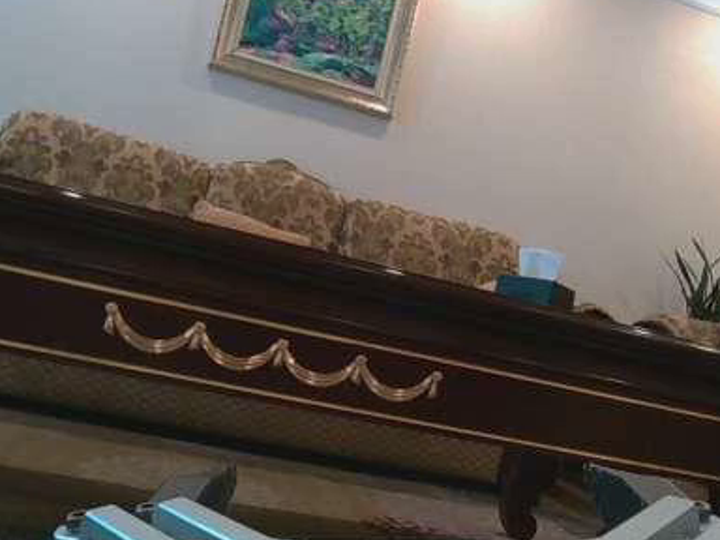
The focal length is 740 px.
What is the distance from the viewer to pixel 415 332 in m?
1.009

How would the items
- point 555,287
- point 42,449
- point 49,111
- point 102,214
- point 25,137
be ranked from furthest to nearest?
point 49,111 > point 25,137 > point 42,449 > point 555,287 > point 102,214

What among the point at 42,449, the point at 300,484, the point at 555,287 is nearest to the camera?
the point at 555,287

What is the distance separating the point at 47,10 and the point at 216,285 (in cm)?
255.1

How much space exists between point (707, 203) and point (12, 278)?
135.00 inches

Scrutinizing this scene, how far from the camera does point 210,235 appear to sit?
919 mm

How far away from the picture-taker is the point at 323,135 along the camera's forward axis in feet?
10.558

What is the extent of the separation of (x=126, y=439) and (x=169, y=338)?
3.859 feet

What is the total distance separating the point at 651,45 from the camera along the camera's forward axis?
140.07 inches

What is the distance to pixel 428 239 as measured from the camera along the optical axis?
294.6cm

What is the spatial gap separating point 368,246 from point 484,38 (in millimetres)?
1217

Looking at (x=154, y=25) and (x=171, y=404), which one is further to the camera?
(x=154, y=25)

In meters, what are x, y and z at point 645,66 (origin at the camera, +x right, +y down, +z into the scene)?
(1.373, -0.976, 3.547)

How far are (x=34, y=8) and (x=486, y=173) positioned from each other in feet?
6.556

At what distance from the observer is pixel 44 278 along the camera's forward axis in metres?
0.918

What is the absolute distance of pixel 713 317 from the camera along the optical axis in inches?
125.09

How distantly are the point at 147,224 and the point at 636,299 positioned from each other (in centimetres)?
301.1

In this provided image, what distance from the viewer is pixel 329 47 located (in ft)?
10.615

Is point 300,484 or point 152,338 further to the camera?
point 300,484

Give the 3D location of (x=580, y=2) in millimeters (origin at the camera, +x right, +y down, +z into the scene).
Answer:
(1035, -1255, 3495)

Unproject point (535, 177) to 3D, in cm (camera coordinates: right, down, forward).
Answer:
(80.6, -42.5, 340.0)

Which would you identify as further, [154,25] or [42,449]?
[154,25]

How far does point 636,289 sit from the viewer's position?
3.471m
